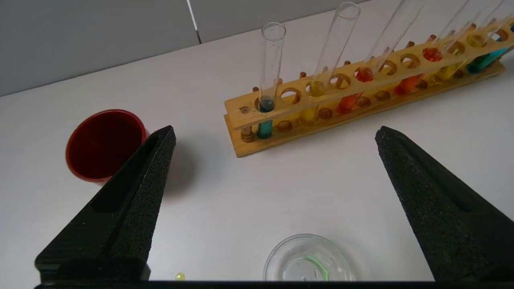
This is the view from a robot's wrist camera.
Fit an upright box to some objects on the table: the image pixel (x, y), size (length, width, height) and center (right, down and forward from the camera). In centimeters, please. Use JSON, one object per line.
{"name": "red cup", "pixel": [100, 145], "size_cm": [8.2, 4.9, 9.0], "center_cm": [-16.8, 0.8, 31.1]}

